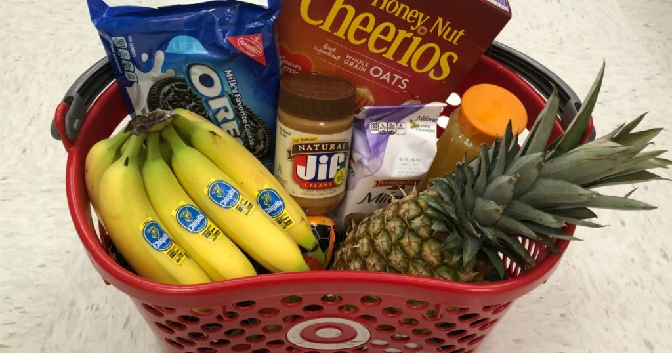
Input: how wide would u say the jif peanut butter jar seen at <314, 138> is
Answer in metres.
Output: 0.069 m or so.
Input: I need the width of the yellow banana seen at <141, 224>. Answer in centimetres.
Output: Maybe 4.1 cm.
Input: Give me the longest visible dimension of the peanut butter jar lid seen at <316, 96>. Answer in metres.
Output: About 0.069 m, I think.
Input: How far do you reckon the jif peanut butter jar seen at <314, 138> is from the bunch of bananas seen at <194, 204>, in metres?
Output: ~0.122 m
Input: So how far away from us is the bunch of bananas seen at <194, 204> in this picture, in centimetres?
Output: It's 61.8 cm away.
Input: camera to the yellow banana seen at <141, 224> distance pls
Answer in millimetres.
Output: About 583 mm.
